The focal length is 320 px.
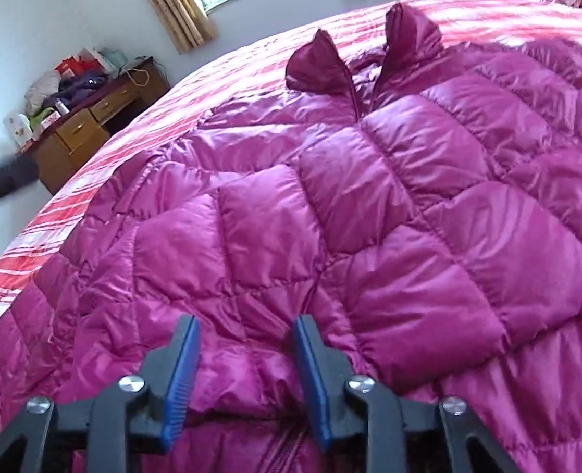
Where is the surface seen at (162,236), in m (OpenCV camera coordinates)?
(-0.065, 0.000, 0.152)

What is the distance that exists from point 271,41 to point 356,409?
43.66 inches

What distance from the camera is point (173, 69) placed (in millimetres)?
2004

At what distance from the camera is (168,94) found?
0.957 metres

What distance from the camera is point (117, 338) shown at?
12.0 centimetres

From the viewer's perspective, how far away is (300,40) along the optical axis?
722mm

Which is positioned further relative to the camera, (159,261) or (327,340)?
(159,261)

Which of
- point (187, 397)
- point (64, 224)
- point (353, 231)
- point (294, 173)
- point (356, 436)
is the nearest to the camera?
point (356, 436)

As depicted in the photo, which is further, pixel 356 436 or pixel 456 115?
pixel 456 115

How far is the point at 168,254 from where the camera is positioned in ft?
0.473

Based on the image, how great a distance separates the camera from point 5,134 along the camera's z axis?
1336 millimetres

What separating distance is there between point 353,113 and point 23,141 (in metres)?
2.122

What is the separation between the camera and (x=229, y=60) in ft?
3.092

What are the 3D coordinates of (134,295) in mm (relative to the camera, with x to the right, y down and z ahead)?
(-72, 27, 133)

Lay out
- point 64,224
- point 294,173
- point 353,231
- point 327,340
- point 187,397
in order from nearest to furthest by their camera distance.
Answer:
point 187,397
point 327,340
point 353,231
point 294,173
point 64,224

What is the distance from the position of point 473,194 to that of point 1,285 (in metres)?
0.555

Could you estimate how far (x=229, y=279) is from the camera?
13.4 cm

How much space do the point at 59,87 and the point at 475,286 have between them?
2358 millimetres

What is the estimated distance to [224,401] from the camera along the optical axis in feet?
0.339

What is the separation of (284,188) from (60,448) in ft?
0.464

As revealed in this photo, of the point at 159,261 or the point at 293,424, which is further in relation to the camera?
the point at 159,261

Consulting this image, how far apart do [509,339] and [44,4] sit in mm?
2994

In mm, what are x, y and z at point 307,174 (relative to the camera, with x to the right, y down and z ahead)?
(9, -31, 160)
